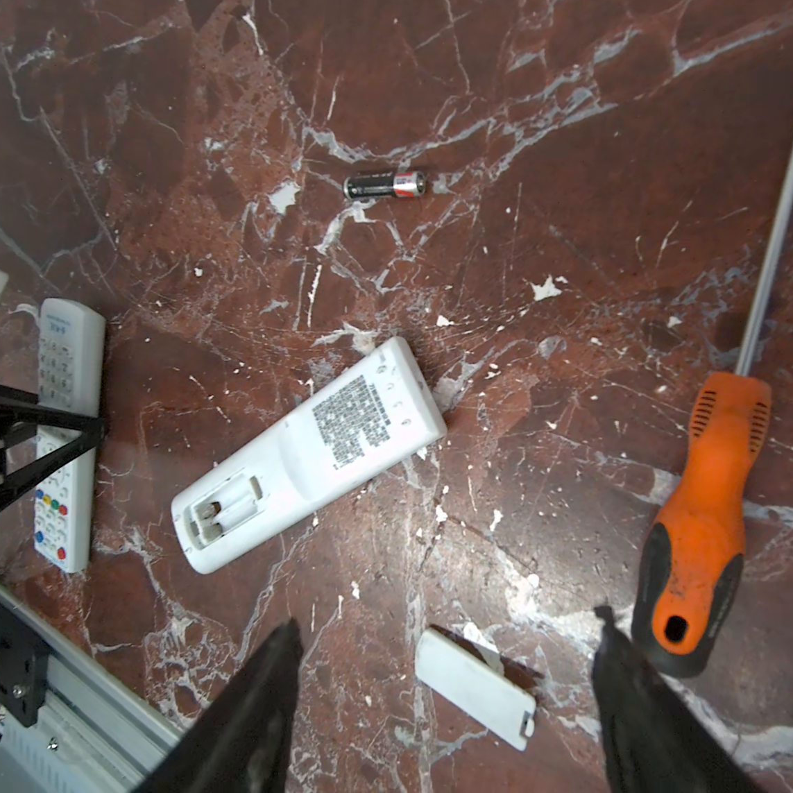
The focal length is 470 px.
Is it wrong to say that the white remote sits right of the veined red marble from the camera's point of view? Answer in JSON. -> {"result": "yes"}
With y growing downward, would a filter keeping objects whose y is greater than the y of the white remote keep the veined red marble? Answer in JSON. -> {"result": "no"}
Is the statement 'the veined red marble is to the right of the gripper, as the camera sees it' true or false? Answer in JSON. -> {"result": "true"}
For a loop over y counting up from 0 in top-left-origin pixel coordinates, which is reached first, the veined red marble or the white remote? Answer in JSON. -> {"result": "the veined red marble"}
